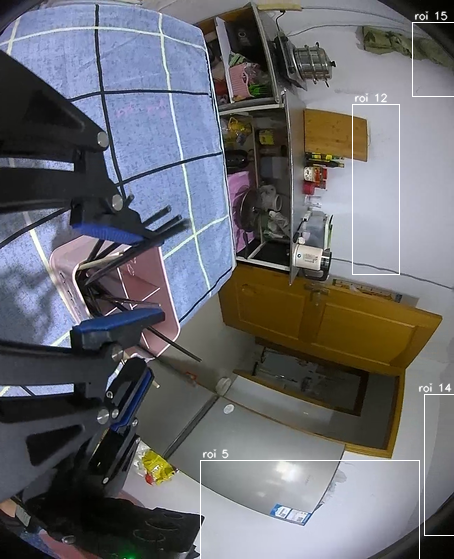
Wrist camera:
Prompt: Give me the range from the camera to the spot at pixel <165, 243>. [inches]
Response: 16.5

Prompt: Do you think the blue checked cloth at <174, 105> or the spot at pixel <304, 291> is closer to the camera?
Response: blue checked cloth at <174, 105>

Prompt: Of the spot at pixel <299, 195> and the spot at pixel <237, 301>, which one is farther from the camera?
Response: spot at pixel <237, 301>

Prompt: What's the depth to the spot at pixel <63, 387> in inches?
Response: 10.7

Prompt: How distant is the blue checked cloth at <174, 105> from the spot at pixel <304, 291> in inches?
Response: 56.2

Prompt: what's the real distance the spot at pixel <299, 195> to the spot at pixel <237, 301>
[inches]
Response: 43.2

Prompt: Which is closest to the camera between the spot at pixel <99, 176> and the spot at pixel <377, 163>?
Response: spot at pixel <99, 176>

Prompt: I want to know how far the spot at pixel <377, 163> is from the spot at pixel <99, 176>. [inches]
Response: 63.4

